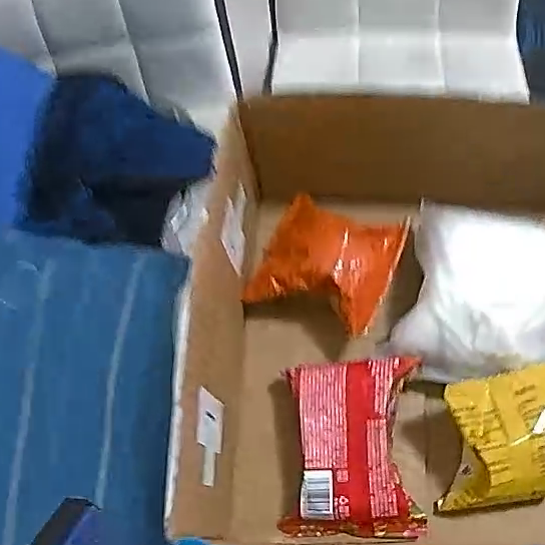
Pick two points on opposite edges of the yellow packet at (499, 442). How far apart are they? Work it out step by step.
Physical size ≈ 7.8 cm
Endpoints: (499, 373), (499, 509)
Size in pixels = 509 - 373 = 136 px
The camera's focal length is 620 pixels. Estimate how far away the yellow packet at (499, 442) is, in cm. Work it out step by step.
Distance from the camera = focal length · physical size / size in pixels = 620 · 7.8 / 136 = 35.6 cm
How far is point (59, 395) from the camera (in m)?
0.373
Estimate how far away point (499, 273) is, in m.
0.356
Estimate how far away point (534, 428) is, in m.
0.326
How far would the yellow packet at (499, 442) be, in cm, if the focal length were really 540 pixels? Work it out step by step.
Distance from the camera = focal length · physical size / size in pixels = 540 · 7.8 / 136 = 31.0 cm
